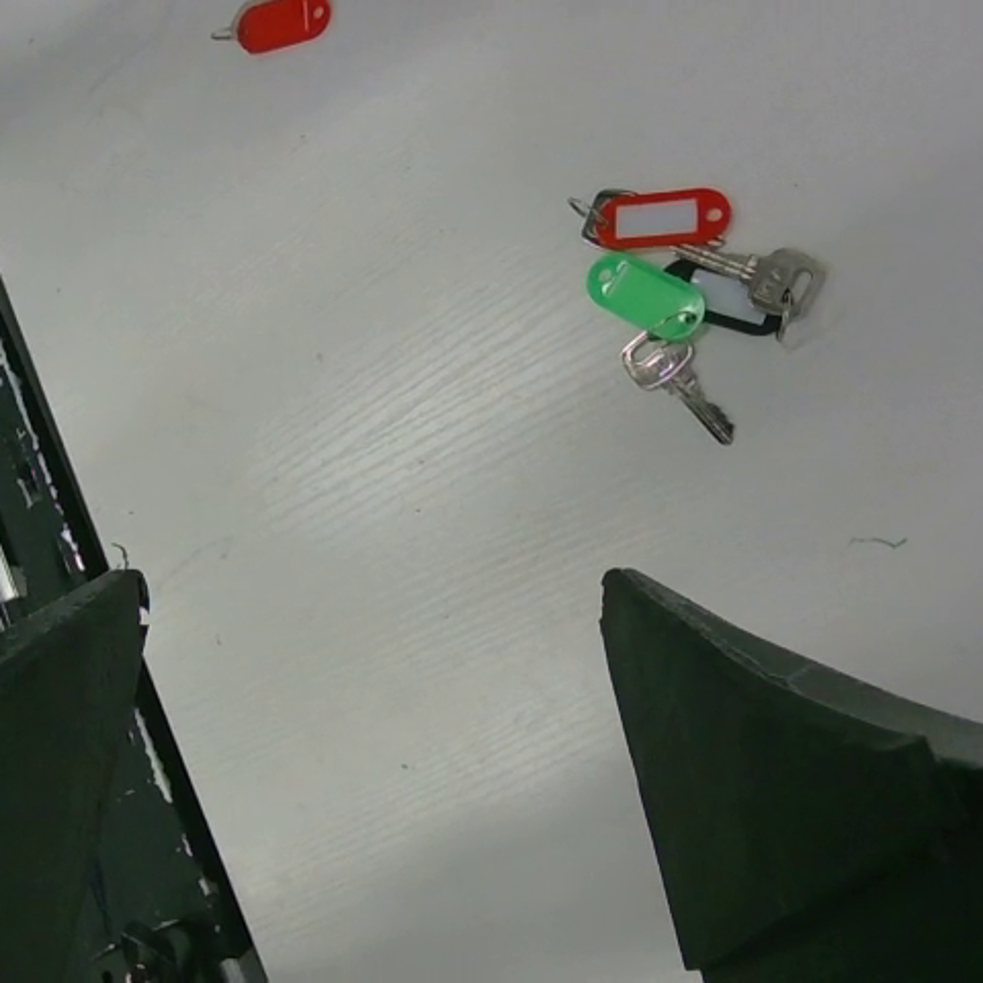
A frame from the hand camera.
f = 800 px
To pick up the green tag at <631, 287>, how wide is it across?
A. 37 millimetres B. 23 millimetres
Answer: B
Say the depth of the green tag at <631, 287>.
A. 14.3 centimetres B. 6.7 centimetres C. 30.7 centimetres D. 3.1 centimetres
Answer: C
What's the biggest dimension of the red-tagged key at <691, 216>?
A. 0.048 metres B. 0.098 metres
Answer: A
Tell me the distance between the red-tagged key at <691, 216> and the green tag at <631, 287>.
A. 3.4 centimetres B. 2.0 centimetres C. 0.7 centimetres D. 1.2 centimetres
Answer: A
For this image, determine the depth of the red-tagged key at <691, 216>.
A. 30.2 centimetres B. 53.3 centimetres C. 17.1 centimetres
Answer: A
